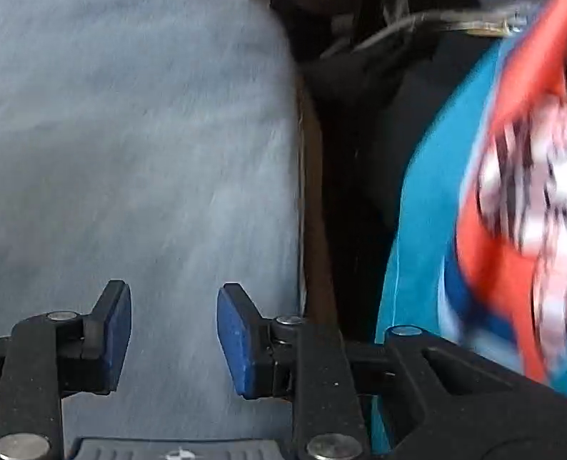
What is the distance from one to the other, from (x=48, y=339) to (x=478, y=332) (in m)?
0.131

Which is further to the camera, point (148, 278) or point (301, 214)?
point (301, 214)

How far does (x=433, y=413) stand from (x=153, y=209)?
0.570ft

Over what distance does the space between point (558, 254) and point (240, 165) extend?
0.152m

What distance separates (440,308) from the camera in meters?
0.178

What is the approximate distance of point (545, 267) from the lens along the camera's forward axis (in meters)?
0.140

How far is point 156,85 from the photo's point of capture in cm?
26.6

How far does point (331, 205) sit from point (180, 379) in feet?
0.631

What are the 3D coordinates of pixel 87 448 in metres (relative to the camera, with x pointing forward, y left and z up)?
(0.061, 0.024, -0.028)

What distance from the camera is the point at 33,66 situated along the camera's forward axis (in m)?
0.255

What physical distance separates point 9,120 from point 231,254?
0.128 metres

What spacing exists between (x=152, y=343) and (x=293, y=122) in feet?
0.465

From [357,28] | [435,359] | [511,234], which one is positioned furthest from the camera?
[357,28]

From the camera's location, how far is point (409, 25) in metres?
0.471

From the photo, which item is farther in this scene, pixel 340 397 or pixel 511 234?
pixel 511 234

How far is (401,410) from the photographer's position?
82 mm

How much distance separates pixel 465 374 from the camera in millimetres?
86

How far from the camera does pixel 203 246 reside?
216 mm

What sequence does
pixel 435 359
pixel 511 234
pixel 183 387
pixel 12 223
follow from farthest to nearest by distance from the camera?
pixel 12 223
pixel 183 387
pixel 511 234
pixel 435 359

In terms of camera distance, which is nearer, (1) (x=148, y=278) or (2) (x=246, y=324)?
(2) (x=246, y=324)

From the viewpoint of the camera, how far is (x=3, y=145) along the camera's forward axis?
222 mm

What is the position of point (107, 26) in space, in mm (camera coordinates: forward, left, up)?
(283, 101, 119)

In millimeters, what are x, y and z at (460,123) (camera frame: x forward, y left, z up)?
(182, -64, 36)
